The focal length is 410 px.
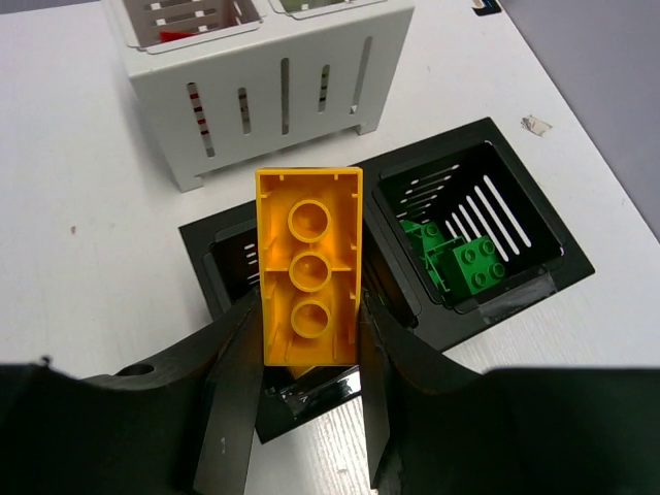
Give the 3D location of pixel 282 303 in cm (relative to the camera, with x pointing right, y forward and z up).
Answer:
(-1.7, 14.2, -1.8)

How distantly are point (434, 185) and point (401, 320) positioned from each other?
0.319ft

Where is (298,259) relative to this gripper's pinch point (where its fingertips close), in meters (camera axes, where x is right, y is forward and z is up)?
(-0.004, -0.014, 0.015)

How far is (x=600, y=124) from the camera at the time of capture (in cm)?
40.0

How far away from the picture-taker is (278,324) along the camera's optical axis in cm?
14.2

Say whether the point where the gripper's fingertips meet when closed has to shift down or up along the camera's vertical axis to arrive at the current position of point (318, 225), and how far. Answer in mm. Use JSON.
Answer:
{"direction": "up", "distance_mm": 26}

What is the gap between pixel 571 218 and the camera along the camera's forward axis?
37.6 cm

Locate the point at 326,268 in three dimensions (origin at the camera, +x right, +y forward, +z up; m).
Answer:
(-0.001, 0.136, -0.005)

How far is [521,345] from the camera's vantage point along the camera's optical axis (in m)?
0.33

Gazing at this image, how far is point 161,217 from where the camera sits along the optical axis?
334mm

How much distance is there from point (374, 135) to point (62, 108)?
0.939 feet

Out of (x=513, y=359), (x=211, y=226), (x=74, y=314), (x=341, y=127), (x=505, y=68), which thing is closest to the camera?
(x=211, y=226)

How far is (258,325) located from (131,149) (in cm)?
30.0

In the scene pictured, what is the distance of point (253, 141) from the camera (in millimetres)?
323

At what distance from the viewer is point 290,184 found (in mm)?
135

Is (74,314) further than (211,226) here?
Yes

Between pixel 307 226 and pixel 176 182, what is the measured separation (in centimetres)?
25.0

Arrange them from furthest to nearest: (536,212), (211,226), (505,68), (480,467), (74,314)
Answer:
1. (505,68)
2. (74,314)
3. (536,212)
4. (211,226)
5. (480,467)

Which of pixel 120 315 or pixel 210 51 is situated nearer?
pixel 210 51

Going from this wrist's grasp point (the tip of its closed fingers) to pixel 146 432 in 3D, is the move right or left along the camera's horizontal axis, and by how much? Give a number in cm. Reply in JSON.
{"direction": "left", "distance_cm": 1.8}

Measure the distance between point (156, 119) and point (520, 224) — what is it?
0.23m

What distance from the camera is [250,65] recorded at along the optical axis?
25.4 cm

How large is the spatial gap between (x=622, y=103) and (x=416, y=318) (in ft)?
1.12

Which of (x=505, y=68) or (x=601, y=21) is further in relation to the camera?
(x=505, y=68)

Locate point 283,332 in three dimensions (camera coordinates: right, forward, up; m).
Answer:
(-0.017, 0.143, -0.028)

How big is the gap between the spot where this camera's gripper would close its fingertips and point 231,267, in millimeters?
87

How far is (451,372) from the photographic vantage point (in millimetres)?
76
